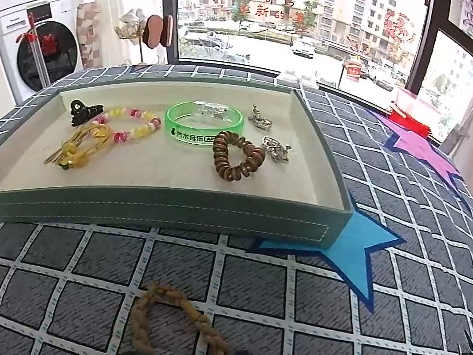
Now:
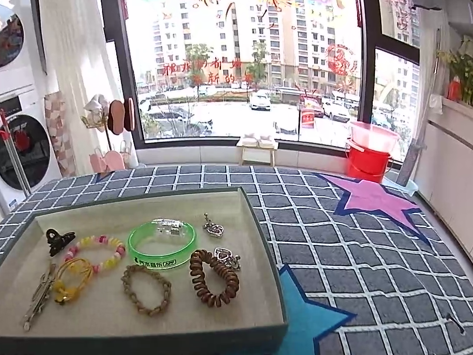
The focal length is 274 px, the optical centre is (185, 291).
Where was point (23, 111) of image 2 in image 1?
[53, 17]
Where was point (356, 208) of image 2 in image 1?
[405, 150]
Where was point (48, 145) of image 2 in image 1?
[76, 52]
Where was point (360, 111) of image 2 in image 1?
[408, 81]
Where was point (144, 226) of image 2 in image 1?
[185, 105]
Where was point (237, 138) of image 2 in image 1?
[277, 72]
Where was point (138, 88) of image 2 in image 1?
[178, 12]
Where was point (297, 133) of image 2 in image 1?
[338, 85]
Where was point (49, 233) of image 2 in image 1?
[74, 104]
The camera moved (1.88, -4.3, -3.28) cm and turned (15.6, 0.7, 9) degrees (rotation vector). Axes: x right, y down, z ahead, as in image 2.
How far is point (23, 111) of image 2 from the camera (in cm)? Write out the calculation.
In image 1: (53, 17)
Lens distortion: too large to triangulate
Estimated depth ≈ 118.6 cm
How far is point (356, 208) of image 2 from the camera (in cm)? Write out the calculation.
In image 1: (405, 150)
Lens distortion: too large to triangulate
Estimated depth ≈ 32.6 cm
